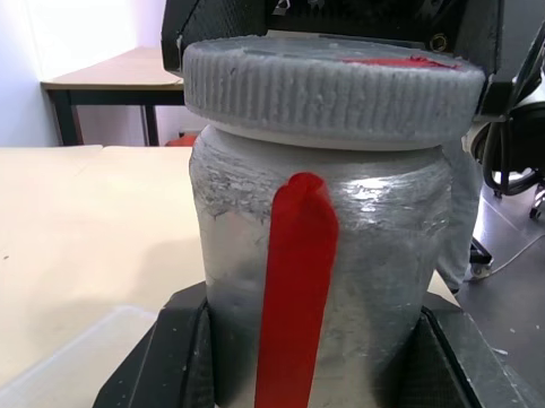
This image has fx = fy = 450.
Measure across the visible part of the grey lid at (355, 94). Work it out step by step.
Physical size ≈ 4.4 cm
Edge pixels: (185, 82), (476, 103)
Size in the image = √((476 - 185)² + (103 - 82)²) = 292 px
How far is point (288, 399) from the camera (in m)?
0.077
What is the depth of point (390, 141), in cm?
6.2
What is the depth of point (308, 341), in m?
0.071
